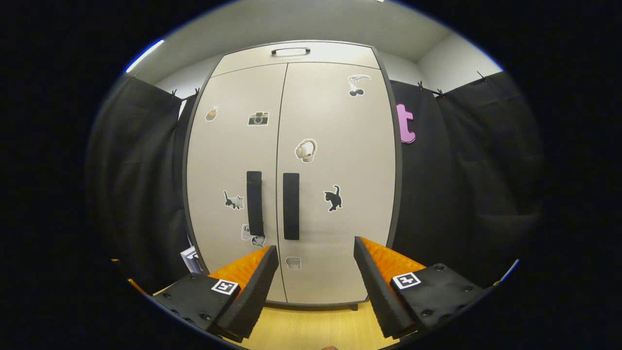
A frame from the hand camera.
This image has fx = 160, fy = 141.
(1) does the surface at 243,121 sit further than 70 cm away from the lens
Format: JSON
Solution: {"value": false}
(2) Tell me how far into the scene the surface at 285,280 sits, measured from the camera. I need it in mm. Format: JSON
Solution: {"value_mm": 348}
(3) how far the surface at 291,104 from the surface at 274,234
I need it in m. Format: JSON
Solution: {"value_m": 0.355}
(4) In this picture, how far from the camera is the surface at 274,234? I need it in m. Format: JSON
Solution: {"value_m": 0.347}
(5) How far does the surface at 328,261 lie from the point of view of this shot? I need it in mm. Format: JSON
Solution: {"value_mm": 341}
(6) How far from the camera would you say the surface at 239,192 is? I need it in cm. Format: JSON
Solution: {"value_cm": 36.3}
